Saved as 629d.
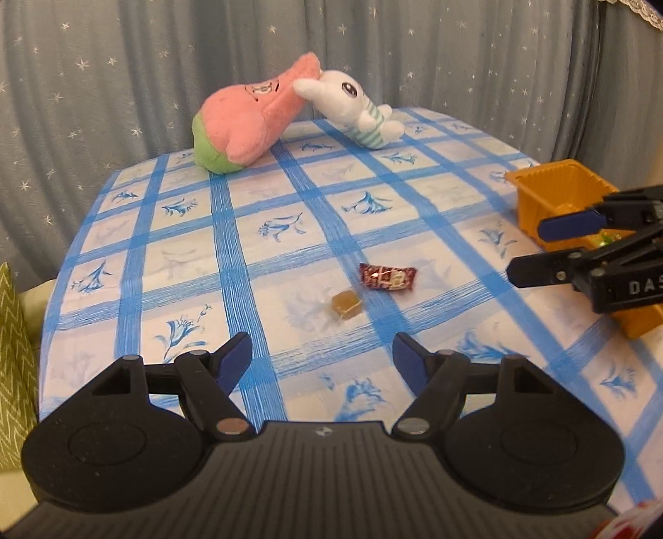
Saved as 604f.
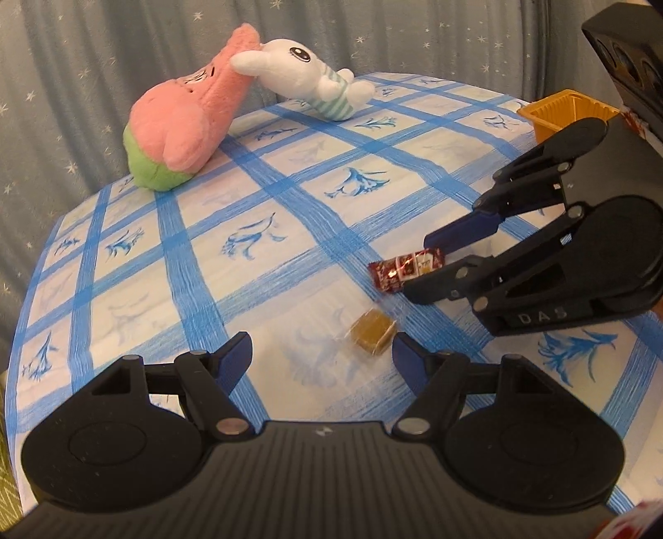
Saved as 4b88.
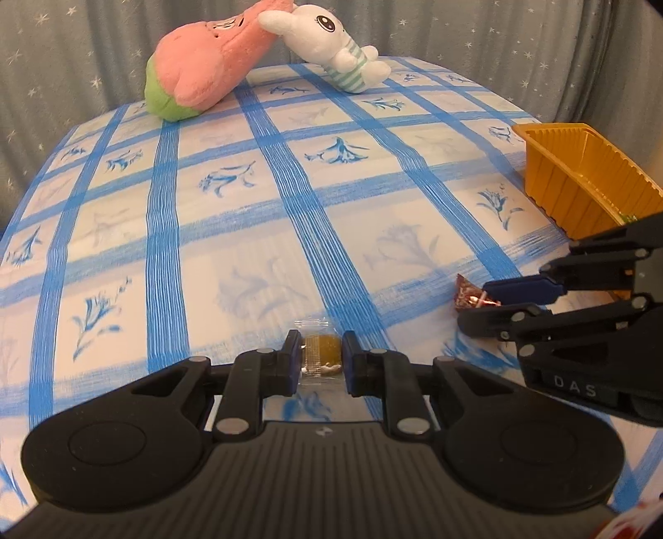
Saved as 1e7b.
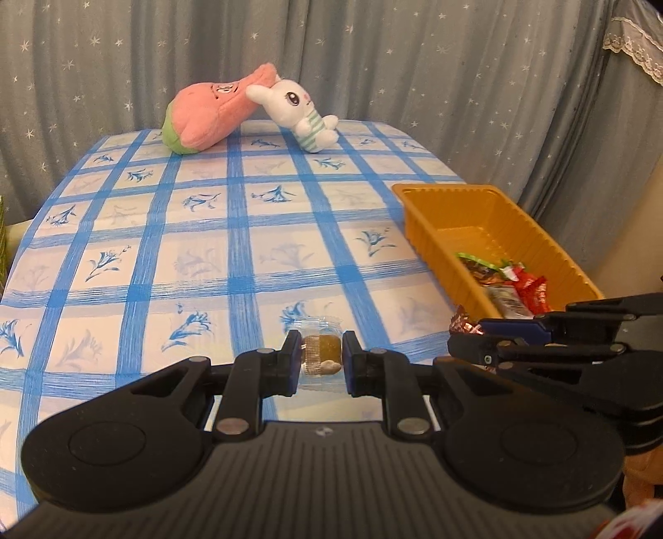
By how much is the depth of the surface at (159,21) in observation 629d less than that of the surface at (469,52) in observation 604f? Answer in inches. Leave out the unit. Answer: 15.6
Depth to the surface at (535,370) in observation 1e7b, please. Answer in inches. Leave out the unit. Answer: 4.0
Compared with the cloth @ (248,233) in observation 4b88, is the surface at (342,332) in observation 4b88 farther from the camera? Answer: No.
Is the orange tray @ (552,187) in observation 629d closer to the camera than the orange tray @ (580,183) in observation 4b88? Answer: No.
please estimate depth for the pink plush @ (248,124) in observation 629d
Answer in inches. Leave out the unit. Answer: 15.7
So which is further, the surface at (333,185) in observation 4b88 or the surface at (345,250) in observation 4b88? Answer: surface at (333,185) in observation 4b88
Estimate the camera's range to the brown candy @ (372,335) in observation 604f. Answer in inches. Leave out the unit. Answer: 6.4
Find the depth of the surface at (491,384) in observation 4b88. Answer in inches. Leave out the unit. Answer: 2.9
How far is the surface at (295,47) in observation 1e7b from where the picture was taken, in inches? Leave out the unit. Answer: 25.0
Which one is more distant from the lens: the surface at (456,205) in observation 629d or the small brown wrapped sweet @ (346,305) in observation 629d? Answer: surface at (456,205) in observation 629d
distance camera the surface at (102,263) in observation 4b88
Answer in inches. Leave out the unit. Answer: 8.2
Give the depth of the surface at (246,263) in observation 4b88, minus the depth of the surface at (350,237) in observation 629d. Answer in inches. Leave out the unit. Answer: -4.9
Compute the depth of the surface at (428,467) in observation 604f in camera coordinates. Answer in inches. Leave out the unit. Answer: 1.8
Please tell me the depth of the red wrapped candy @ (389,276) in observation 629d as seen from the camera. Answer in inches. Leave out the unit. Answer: 10.7
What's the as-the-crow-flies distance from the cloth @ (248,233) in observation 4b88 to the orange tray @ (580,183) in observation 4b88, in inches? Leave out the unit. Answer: 10.7
